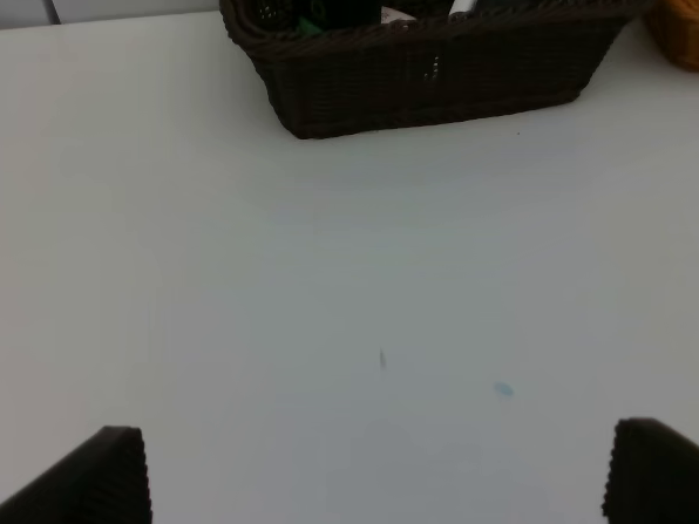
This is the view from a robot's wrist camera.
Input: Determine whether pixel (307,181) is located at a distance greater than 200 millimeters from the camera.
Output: yes
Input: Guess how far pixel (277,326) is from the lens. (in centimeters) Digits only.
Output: 44.0
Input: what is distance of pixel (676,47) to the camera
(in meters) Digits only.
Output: 0.603
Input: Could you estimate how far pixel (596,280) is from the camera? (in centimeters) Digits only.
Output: 46.1
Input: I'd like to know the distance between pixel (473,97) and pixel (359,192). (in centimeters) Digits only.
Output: 11.8
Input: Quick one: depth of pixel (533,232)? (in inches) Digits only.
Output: 19.2
